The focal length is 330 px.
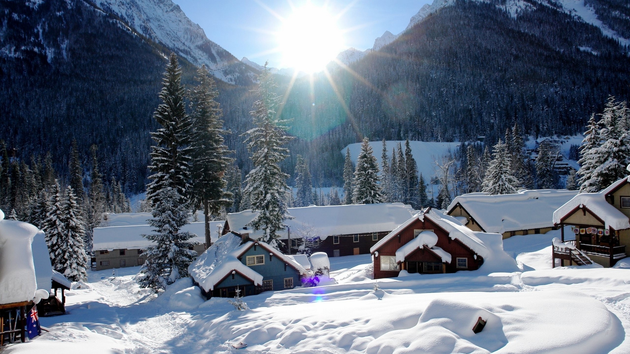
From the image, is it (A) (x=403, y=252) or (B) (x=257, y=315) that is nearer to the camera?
(B) (x=257, y=315)

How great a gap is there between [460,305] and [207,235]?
26.2 meters

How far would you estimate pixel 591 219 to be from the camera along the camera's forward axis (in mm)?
24062

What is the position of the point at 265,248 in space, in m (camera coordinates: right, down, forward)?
(-3.91, 5.64, 25.91)

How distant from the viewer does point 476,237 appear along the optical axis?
26.3 m

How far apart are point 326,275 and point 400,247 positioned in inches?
260

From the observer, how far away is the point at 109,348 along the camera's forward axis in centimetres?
1385

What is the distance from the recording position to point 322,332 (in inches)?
520

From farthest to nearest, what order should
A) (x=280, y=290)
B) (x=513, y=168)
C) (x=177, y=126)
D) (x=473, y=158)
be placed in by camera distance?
(x=473, y=158), (x=513, y=168), (x=177, y=126), (x=280, y=290)

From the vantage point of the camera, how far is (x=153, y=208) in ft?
92.6

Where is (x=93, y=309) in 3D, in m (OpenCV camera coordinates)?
(-14.72, 8.83, 21.92)

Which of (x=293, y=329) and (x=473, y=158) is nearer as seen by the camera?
(x=293, y=329)

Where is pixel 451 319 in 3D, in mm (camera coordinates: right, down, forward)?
(4532, 4728, 10930)

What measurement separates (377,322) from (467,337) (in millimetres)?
3252

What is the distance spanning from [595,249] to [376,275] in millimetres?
15839

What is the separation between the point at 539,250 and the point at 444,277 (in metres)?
12.4

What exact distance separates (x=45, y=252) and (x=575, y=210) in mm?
36274

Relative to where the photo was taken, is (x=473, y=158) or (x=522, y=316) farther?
(x=473, y=158)

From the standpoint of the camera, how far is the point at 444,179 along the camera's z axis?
6284 centimetres

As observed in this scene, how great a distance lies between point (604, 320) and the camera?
10500 mm

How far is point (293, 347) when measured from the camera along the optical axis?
498 inches

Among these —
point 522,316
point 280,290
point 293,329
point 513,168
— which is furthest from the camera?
point 513,168

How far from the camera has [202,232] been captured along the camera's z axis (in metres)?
51.5
